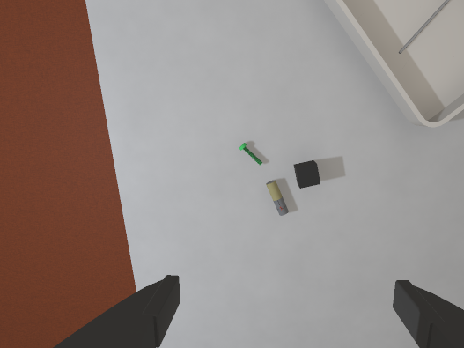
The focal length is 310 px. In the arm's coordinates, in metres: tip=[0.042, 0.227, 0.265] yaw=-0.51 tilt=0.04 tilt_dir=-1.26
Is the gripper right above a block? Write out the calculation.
Block: pixel (306, 174)
Going straight down, the gripper lands at: (266, 164)
Error right in the image ~ 0.052 m
Error up in the image ~ -0.007 m
Image right, in the arm's axes = (cos(yaw), sin(yaw)) = (cos(-0.51), sin(-0.51)) = (0.873, -0.488)
Image up, in the arm's axes = (-sin(yaw), cos(yaw)) = (0.488, 0.873)
Move = error right * image right + error up * image up = 0.052 * (0.873, -0.488) + (-0.007) * (0.488, 0.873) = (0.042, -0.031) m
New position = tip + move = (0.042, 0.227) + (0.042, -0.031) = (0.084, 0.196) m
Length of the move = sqrt(0.042**2 + (-0.031)**2) = 0.052 m
Lined up (within 0.02 m)? 0.052 >= 0.02, so no
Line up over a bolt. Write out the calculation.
Bolt: pixel (250, 153)
Going straight down, the gripper lands at: (266, 164)
Error right in the image ~ -0.023 m
Error up in the image ~ 0.016 m
Image right, in the arm's axes = (cos(yaw), sin(yaw)) = (cos(-0.51), sin(-0.51)) = (0.873, -0.488)
Image up, in the arm's axes = (-sin(yaw), cos(yaw)) = (0.488, 0.873)
Move = error right * image right + error up * image up = -0.023 * (0.873, -0.488) + 0.016 * (0.488, 0.873) = (-0.012, 0.025) m
New position = tip + move = (0.042, 0.227) + (-0.012, 0.025) = (0.030, 0.252) m
Length of the move = sqrt((-0.012)**2 + 0.025**2) = 0.028 m
Already lined up (within 0.02 m)? 0.028 >= 0.02, so no
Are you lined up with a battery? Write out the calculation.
Battery: pixel (277, 197)
Going straight down, the gripper lands at: (266, 164)
Error right in the image ~ 0.016 m
Error up in the image ~ -0.044 m
Image right, in the arm's axes = (cos(yaw), sin(yaw)) = (cos(-0.51), sin(-0.51)) = (0.873, -0.488)
Image up, in the arm's axes = (-sin(yaw), cos(yaw)) = (0.488, 0.873)
Move = error right * image right + error up * image up = 0.016 * (0.873, -0.488) + (-0.044) * (0.488, 0.873) = (-0.008, -0.046) m
New position = tip + move = (0.042, 0.227) + (-0.008, -0.046) = (0.034, 0.181) m
Length of the move = sqrt((-0.008)**2 + (-0.046)**2) = 0.047 m
Lined up (within 0.02 m)? 0.047 >= 0.02, so no
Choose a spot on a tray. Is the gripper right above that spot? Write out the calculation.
Tray: pixel (452, 39)
Going straight down, the gripper lands at: (266, 164)
Error right in the image ~ 0.232 m
Error up in the image ~ 0.163 m
Image right, in the arm's axes = (cos(yaw), sin(yaw)) = (cos(-0.51), sin(-0.51)) = (0.873, -0.488)
Image up, in the arm's axes = (-sin(yaw), cos(yaw)) = (0.488, 0.873)
Move = error right * image right + error up * image up = 0.232 * (0.873, -0.488) + 0.163 * (0.488, 0.873) = (0.282, 0.029) m
New position = tip + move = (0.042, 0.227) + (0.282, 0.029) = (0.324, 0.256) m
Length of the move = sqrt(0.282**2 + 0.029**2) = 0.283 m
Lined up (within 0.02 m)? 0.283 >= 0.02, so no
